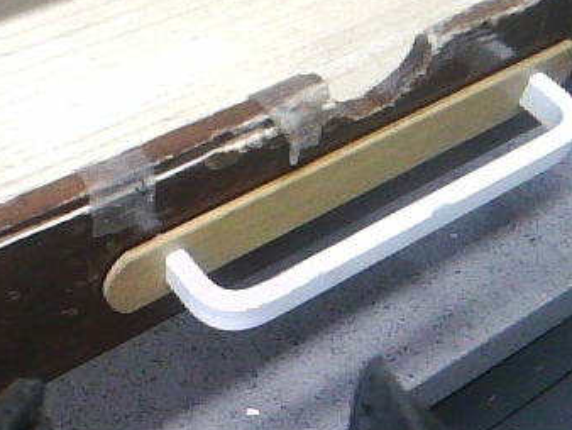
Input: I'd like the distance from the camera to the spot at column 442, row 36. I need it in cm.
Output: 27.7 centimeters
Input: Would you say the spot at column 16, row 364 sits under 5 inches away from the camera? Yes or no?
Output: no
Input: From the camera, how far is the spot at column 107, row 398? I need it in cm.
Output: 38.5 centimeters
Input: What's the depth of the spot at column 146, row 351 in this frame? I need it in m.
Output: 0.404 meters
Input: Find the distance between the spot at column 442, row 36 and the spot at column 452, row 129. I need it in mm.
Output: 41 millimeters
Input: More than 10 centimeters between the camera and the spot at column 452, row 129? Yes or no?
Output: yes
